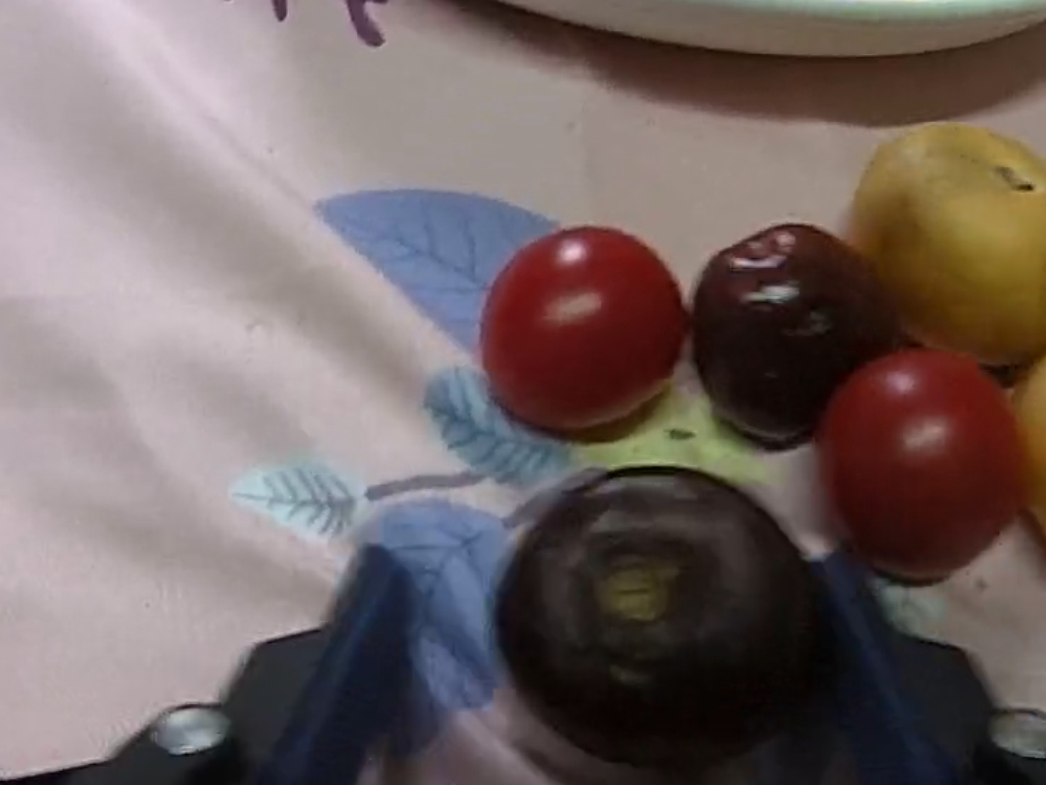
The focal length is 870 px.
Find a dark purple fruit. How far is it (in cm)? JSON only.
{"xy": [656, 632], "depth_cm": 9.7}
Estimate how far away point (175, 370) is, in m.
0.141
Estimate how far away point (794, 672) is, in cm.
10.0
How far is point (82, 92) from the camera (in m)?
0.181
